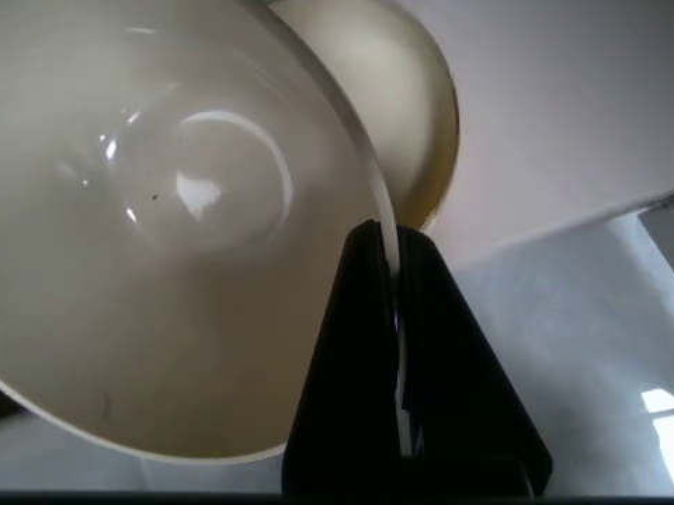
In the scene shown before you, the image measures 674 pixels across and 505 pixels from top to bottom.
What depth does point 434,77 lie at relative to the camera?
0.754 feet

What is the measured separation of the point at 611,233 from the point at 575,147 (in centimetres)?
41.4

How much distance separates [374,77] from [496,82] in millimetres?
63

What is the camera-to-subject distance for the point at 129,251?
19.6 cm

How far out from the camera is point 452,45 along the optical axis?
0.742 ft

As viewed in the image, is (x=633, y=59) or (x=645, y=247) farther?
(x=645, y=247)

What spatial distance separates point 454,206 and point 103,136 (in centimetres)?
15.7

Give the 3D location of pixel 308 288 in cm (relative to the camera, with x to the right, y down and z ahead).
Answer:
(-1.1, 1.3, 17.6)

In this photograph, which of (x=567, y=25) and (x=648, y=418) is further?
(x=648, y=418)

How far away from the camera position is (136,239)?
0.647 feet

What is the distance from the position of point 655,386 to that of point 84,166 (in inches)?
24.50

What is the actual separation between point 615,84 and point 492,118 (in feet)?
0.176

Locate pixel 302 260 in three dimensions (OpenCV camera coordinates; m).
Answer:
(-0.013, 0.003, 0.179)

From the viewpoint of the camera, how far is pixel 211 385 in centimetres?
18.0

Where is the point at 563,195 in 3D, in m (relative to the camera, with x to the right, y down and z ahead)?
(0.104, -0.026, 0.207)

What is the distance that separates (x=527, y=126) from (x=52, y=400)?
0.737 ft

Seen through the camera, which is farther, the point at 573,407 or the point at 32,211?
the point at 573,407

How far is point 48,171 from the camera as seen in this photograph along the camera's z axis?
18.1 centimetres

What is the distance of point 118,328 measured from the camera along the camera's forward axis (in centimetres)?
18.7

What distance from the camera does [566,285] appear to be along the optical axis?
56.7cm

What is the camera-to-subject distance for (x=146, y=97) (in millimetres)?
176
